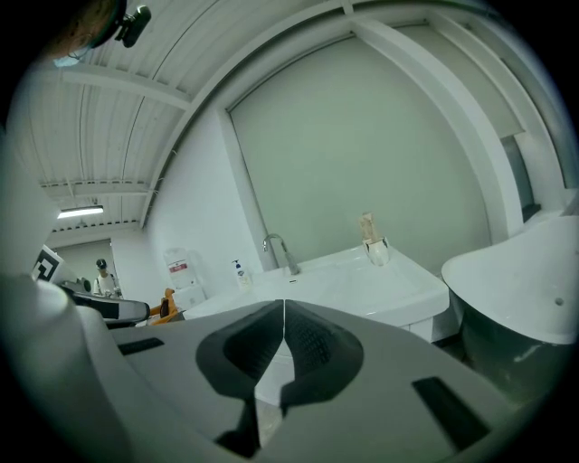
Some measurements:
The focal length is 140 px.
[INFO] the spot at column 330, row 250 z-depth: 33.9 in.
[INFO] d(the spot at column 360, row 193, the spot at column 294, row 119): 29.1 in.
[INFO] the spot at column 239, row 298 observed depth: 27.7 in.
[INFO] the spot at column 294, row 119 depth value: 33.8 in.
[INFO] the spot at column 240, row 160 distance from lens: 42.5 in.
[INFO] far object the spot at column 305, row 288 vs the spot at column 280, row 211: The spot at column 280, row 211.
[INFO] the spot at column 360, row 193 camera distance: 29.3 in.
